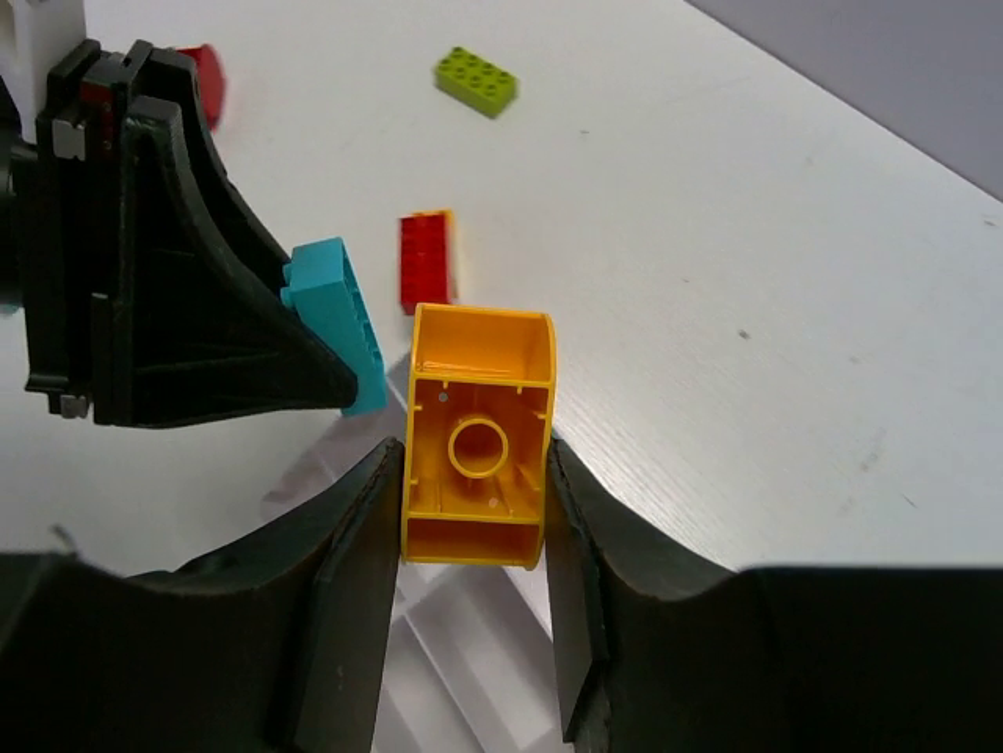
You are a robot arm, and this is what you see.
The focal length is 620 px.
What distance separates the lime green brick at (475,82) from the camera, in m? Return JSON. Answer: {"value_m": 0.491}
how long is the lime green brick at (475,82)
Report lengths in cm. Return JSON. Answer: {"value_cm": 6.9}
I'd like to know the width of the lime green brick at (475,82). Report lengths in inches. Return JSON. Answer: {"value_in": 1.4}
